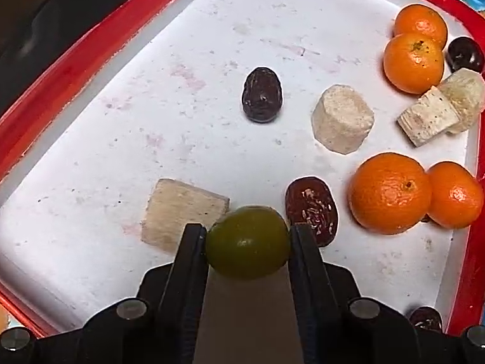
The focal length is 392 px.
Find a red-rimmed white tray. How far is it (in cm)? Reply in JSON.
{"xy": [114, 16], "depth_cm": 17.6}
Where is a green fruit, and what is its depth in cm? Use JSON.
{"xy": [248, 242], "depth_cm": 11.0}
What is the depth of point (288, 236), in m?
0.117
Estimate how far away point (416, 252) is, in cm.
16.8
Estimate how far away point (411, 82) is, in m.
0.204
